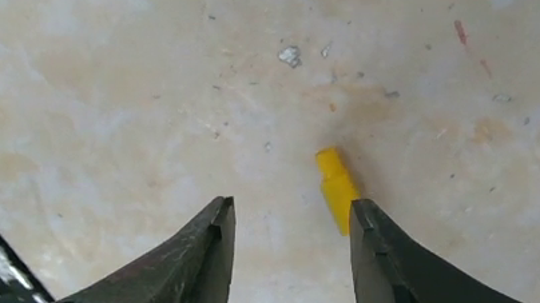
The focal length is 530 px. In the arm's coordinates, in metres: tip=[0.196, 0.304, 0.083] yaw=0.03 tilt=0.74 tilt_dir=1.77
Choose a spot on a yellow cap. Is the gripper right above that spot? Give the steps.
Yellow cap: pixel (338, 183)
Going straight down, the gripper lands at: (320, 159)
Error right in the picture ≈ 0.009 m
Error up in the picture ≈ -0.008 m
Picture right, in the arm's axes = (cos(yaw), sin(yaw)) = (cos(0.03), sin(0.03)) = (1.000, 0.030)
Picture up, in the arm's axes = (-sin(yaw), cos(yaw)) = (-0.030, 1.000)
Move = error right · picture right + error up · picture up = 0.009 · (1.000, 0.030) + (-0.008) · (-0.030, 1.000) = (0.009, -0.008) m
Target = tip + move = (0.196, 0.304) + (0.009, -0.008) = (0.205, 0.296) m
Distance to move = √(0.009² + (-0.008)²) = 0.012 m
Lined up (within 0.02 m)? 0.012 < 0.02, so yes
